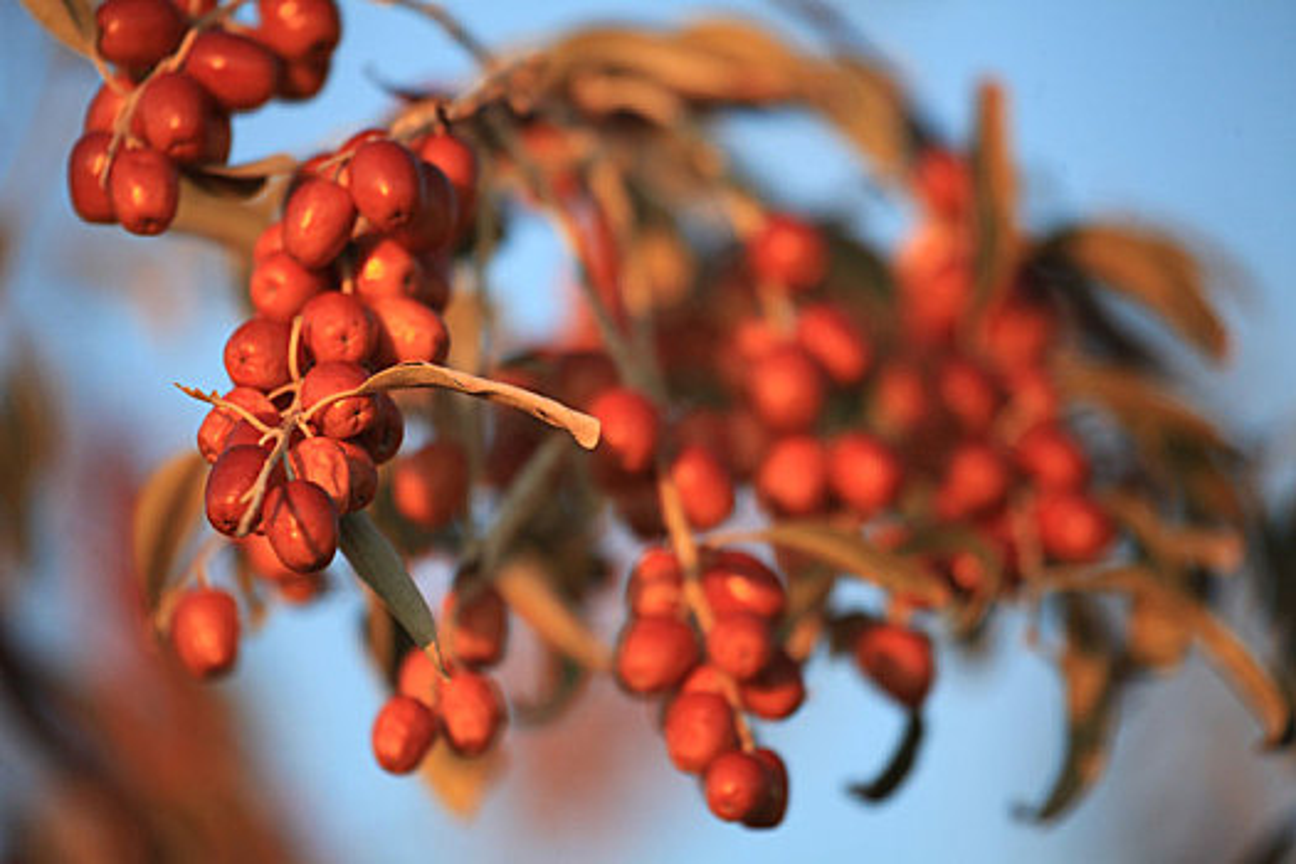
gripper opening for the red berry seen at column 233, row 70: 0.4 in.
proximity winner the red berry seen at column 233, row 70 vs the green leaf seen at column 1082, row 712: The red berry.
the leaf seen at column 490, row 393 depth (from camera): 10.3 in.
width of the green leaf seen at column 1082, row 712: 0.4 in.
